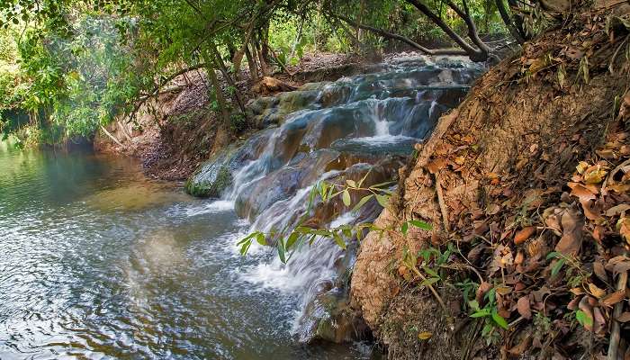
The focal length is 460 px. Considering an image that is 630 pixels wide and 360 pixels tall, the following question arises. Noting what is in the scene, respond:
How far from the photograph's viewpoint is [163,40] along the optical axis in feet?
23.4

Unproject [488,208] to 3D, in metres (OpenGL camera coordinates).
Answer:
(1.23, -0.20, -3.23)

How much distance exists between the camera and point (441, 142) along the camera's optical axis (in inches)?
154

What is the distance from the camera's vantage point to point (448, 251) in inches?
123

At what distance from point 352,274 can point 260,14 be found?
351 cm

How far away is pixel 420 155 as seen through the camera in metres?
3.97

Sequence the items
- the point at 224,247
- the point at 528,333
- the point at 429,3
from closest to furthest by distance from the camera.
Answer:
the point at 528,333
the point at 224,247
the point at 429,3

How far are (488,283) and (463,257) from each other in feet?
1.09

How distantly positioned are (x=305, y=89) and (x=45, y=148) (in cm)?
1534

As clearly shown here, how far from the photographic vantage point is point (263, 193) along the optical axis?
26.2 ft

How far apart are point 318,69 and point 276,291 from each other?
10903mm

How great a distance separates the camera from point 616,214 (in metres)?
2.29

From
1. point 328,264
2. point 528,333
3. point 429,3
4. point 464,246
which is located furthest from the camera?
point 429,3

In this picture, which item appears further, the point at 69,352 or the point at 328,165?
the point at 328,165

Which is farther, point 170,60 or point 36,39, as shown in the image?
point 170,60

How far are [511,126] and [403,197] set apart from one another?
1020 millimetres

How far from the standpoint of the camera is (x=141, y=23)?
7090 mm

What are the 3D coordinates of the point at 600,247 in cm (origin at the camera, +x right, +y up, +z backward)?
(142, -34, -227)

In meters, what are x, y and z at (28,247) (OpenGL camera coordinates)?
(-4.46, -1.04, -7.11)

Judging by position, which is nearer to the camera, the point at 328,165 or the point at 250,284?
the point at 250,284

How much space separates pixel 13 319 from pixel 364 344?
3.80m

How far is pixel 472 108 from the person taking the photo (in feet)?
12.9

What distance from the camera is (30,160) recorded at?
1811 centimetres
